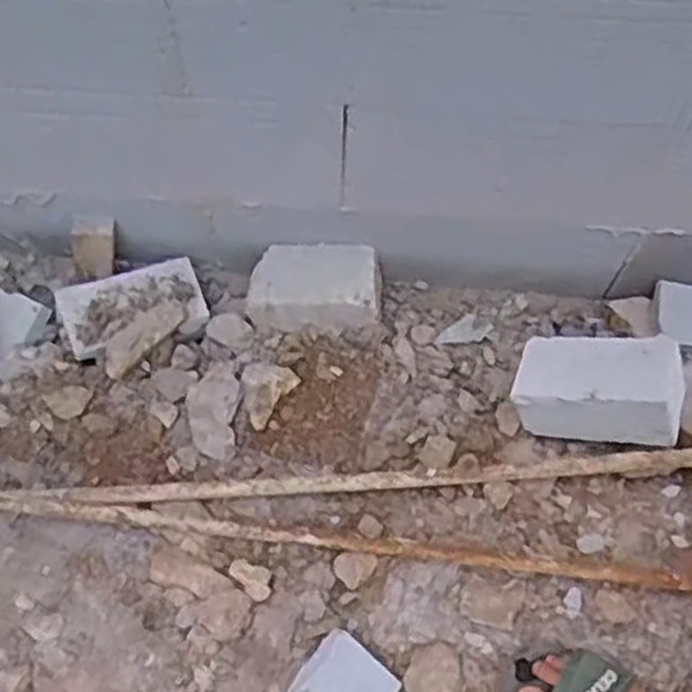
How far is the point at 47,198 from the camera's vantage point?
3.752ft

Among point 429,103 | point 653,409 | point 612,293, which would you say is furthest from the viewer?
point 612,293

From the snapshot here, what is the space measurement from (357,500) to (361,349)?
0.803 ft

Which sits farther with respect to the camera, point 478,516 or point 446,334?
point 446,334

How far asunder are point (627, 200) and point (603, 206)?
0.030m

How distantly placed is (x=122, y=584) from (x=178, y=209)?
51.3 cm

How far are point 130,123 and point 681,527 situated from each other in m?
0.882

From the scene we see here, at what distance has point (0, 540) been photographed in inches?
40.68

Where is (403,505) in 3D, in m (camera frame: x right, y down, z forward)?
(0.074, 0.206, 1.058)

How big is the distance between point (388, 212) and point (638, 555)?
0.556 m

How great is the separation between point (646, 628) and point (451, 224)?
22.61 inches

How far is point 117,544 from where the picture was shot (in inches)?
40.38

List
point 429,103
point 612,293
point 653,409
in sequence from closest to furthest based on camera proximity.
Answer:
point 429,103
point 653,409
point 612,293

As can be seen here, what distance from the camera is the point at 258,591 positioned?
0.967 m

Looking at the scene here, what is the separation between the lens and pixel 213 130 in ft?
3.288

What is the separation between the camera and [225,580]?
3.184ft

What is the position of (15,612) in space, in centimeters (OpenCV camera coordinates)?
(-40.0, 32.2, 97.7)

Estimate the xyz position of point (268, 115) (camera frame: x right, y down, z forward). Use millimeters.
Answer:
(-92, -273, 975)

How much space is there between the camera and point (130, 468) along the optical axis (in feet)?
3.541

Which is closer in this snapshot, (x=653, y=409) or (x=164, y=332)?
(x=653, y=409)

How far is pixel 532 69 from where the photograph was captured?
889 mm

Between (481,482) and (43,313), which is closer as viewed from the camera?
(481,482)

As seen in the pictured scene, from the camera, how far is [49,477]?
42.18 inches
